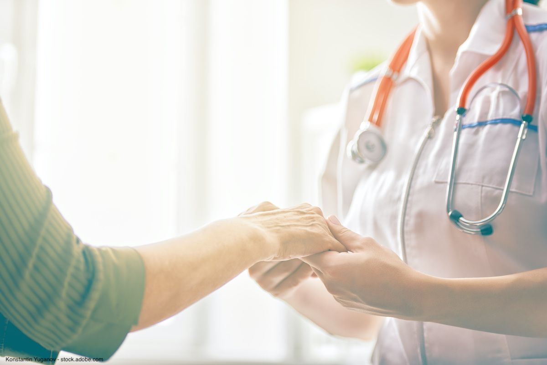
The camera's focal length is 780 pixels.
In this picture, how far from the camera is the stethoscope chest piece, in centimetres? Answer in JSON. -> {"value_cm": 93.7}
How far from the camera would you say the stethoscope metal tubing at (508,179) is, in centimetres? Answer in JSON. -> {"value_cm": 78.6}
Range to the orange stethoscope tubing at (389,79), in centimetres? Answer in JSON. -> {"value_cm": 97.6}
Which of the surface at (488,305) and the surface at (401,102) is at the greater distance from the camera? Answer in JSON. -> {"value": "surface at (401,102)"}
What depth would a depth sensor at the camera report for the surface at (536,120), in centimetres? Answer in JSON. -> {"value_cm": 81.1}
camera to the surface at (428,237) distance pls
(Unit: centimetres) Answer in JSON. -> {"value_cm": 85.6}
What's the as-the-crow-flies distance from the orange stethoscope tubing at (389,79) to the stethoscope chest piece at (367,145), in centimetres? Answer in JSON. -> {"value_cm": 9.7}
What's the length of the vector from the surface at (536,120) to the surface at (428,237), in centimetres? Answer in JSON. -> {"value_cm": 16.8}
